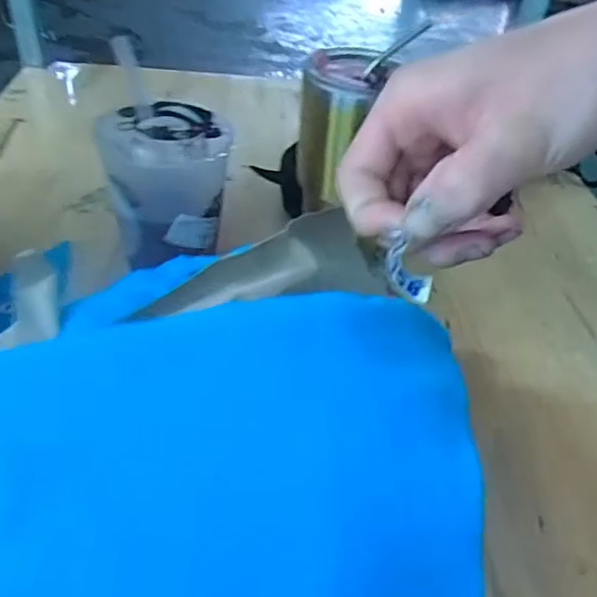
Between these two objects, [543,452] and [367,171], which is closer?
[367,171]

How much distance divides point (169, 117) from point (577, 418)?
0.417m

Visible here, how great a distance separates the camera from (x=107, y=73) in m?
0.871

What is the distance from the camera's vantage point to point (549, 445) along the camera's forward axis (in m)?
0.451

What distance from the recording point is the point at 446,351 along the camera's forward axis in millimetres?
290

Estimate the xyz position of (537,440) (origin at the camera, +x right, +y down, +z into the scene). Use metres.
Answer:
(0.185, 0.109, 0.455)

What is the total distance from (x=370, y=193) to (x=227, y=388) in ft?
0.323

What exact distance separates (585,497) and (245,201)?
0.481m

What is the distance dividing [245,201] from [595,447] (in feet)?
1.512

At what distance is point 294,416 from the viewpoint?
0.237 meters

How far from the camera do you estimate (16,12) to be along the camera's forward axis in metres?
0.896

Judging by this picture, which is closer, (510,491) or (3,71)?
(510,491)

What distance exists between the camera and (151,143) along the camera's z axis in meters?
0.467

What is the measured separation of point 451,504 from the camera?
22.7cm

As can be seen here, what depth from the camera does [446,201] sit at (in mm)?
217

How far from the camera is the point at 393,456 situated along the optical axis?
0.238 m

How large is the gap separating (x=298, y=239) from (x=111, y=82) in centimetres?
65.0

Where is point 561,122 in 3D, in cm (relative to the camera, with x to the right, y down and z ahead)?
(9.6, -6.4, 21.6)

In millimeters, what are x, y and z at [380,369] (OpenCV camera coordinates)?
(37, 32, 262)

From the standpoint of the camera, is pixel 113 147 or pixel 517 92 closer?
pixel 517 92

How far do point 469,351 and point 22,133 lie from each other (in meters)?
0.612

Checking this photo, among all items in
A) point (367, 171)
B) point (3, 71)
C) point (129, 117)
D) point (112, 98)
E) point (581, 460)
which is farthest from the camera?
point (3, 71)

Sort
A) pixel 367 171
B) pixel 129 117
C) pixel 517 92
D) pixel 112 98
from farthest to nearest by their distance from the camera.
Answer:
pixel 112 98, pixel 129 117, pixel 367 171, pixel 517 92
